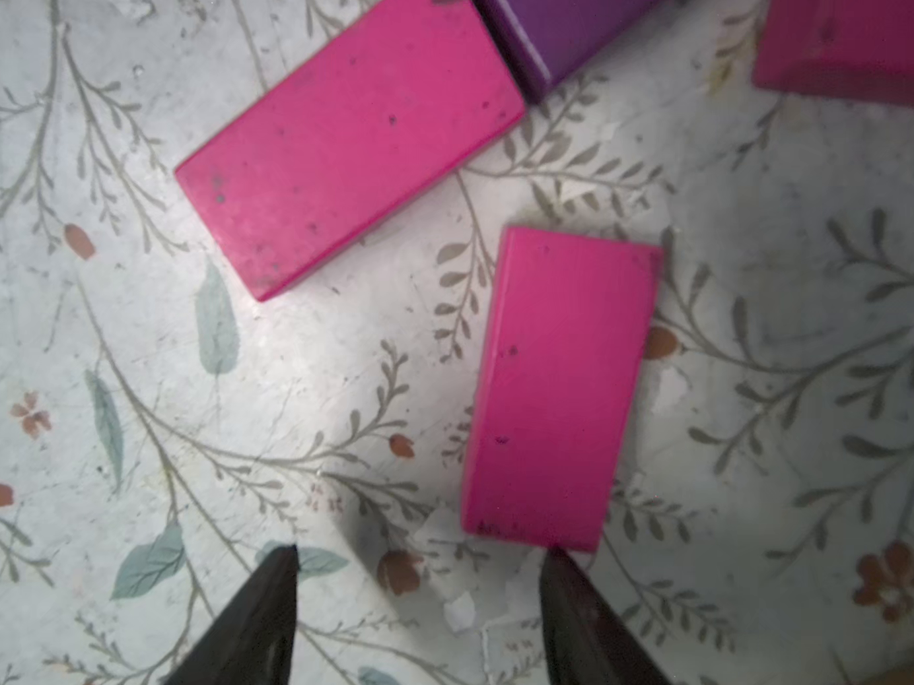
the magenta block at 576,288 in-plane TCP correction	1.1 inches to the right, 2.2 inches up
the magenta block at 576,288 along-axis offset from the gripper tips	0.5 inches
